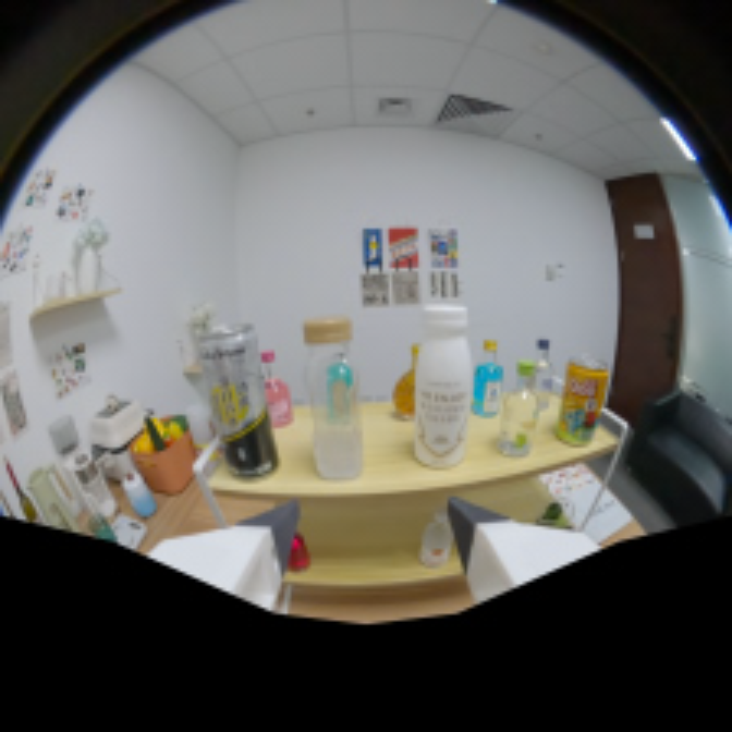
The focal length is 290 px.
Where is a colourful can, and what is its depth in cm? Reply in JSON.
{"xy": [586, 383], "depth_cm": 23.0}
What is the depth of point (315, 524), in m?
0.39
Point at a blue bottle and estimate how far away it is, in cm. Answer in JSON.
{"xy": [488, 377], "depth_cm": 33.6}
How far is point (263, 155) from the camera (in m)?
1.66
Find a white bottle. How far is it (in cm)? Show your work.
Pixel: (442, 383)
Edge pixels: (416, 385), (468, 385)
Apparent span = 468 - 416 = 52 px
Real span ≈ 4.5 cm
Depth = focal length · real span / apparent span = 290 · 4.5 / 52 = 25.1 cm
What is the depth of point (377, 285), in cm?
196.9
